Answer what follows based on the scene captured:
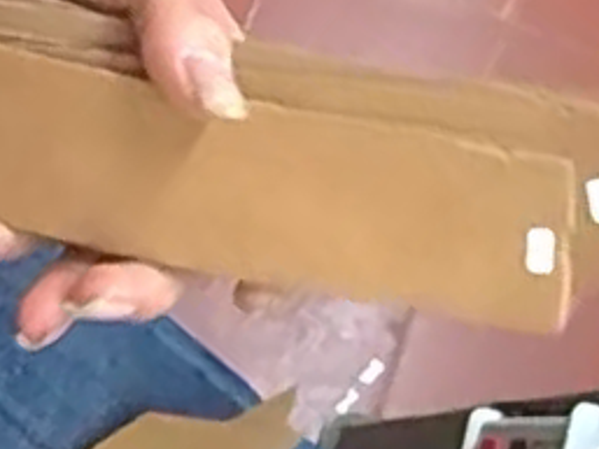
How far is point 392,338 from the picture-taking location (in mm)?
1076

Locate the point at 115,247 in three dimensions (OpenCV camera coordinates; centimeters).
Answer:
(-4.1, 0.5, 30.4)

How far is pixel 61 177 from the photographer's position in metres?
0.305

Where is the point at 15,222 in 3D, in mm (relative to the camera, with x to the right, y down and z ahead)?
(-65, 0, 308)

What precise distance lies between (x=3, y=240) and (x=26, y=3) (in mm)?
57

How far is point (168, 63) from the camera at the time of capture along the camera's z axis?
0.284 m

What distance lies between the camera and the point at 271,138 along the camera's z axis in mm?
301

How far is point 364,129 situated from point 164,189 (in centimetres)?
4.6

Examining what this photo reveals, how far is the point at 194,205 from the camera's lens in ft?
0.993

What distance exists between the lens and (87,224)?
0.999ft

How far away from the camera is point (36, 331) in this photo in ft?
0.956

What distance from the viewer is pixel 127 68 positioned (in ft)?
0.989

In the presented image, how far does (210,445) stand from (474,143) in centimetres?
16.5

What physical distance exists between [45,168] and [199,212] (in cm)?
3.7

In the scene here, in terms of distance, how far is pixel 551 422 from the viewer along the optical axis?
2.198 ft

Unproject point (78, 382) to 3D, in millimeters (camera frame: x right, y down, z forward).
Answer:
(-71, 51, 438)

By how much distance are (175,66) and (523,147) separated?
0.080 meters

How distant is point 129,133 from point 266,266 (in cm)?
4.2
